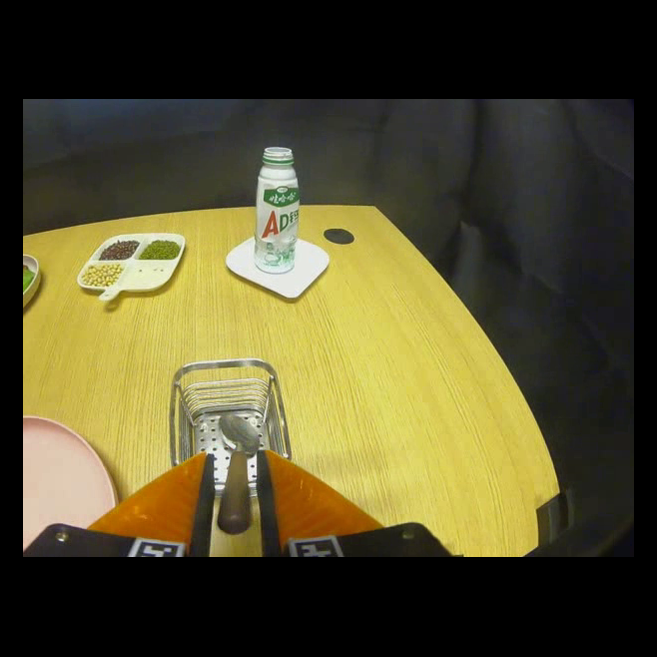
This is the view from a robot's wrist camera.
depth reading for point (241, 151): 53.4 centimetres
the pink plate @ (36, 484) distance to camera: 18.0 centimetres
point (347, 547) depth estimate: 6.8 centimetres
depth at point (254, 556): 20.2 centimetres
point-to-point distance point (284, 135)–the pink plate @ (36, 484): 72.9 centimetres
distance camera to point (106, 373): 30.4 centimetres
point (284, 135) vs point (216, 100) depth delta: 9.5 centimetres
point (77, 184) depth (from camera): 46.0 centimetres
